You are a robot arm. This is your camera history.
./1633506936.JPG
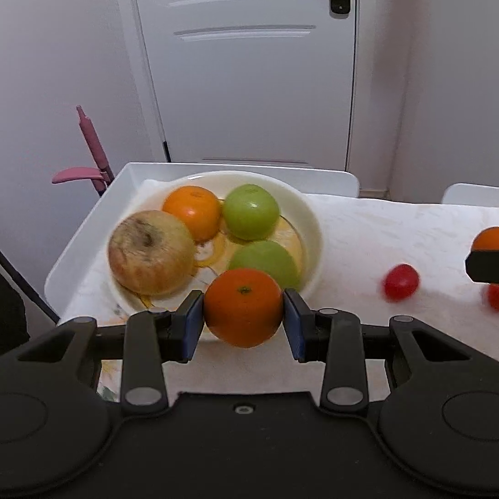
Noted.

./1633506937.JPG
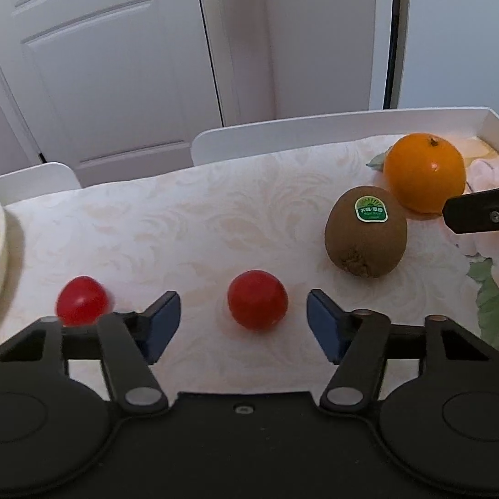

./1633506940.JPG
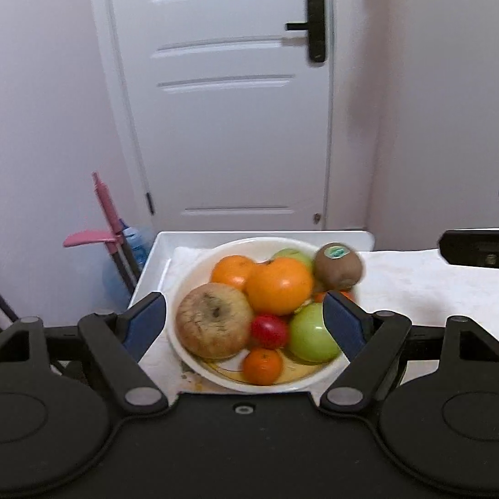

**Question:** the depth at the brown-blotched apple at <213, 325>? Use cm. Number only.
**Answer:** 28.3

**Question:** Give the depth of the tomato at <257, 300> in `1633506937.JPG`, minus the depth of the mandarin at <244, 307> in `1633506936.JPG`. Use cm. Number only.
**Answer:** 3.9

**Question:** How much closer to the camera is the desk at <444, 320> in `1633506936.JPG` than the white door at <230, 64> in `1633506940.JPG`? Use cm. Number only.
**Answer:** 85.8

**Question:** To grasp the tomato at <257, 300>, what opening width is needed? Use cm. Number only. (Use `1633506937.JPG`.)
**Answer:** 3.3

